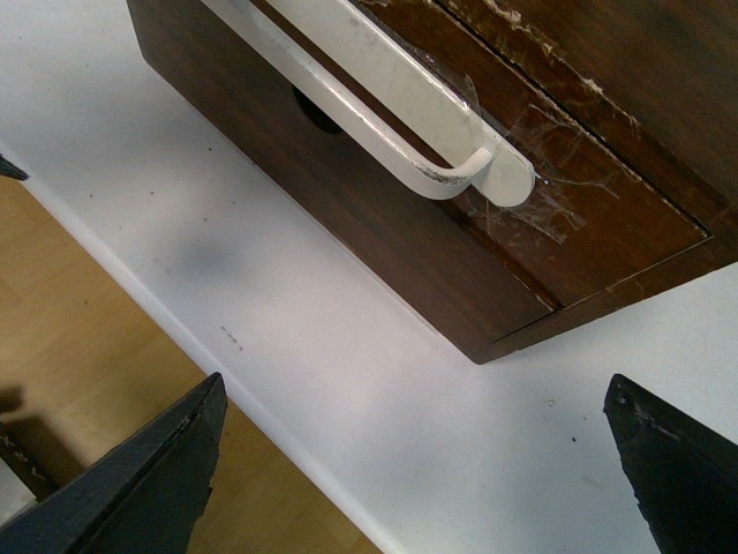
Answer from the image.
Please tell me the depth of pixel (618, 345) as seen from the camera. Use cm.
approximately 36.7 centimeters
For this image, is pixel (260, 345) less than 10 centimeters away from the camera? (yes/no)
no
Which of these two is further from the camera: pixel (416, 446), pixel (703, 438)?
pixel (416, 446)
